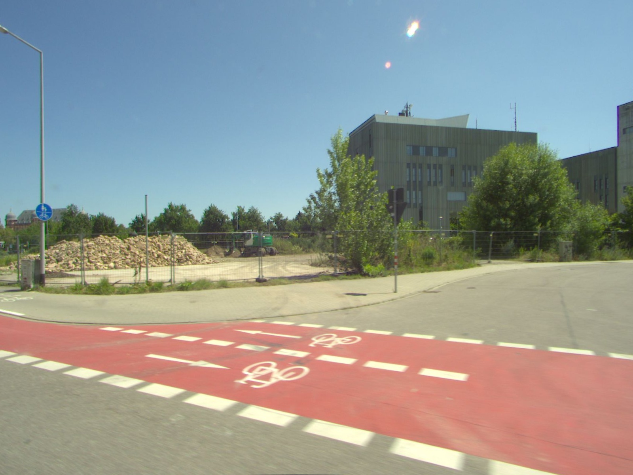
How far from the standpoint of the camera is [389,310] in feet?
30.7

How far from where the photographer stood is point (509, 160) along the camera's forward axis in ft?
102

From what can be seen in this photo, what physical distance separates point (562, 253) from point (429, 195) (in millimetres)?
53292

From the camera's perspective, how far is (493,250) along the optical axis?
30.8 meters

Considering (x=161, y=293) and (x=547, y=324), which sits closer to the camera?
(x=547, y=324)

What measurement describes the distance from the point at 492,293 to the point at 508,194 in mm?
20869

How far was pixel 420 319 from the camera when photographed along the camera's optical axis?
825cm

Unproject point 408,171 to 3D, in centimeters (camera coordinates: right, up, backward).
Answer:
(1809, 1255, -7795)

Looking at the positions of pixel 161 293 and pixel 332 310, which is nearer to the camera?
pixel 332 310

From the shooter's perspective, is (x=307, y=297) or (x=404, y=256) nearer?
(x=307, y=297)

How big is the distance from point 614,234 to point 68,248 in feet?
129

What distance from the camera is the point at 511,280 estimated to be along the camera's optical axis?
1616 cm

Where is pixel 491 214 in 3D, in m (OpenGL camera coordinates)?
(13.39, 1.68, -30.74)

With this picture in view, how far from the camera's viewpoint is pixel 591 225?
28.3 m

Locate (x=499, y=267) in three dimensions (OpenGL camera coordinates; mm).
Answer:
(10714, -1724, -23386)

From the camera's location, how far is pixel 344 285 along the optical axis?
15.0 m

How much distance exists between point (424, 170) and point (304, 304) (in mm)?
72993

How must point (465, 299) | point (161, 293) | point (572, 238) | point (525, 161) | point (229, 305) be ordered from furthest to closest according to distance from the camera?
point (525, 161), point (572, 238), point (161, 293), point (465, 299), point (229, 305)

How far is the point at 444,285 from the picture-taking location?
15180mm

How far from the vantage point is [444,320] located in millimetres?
8073

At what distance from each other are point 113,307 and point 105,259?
726 inches

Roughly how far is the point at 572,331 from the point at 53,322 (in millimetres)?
10274

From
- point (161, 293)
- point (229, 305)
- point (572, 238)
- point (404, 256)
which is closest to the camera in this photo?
point (229, 305)
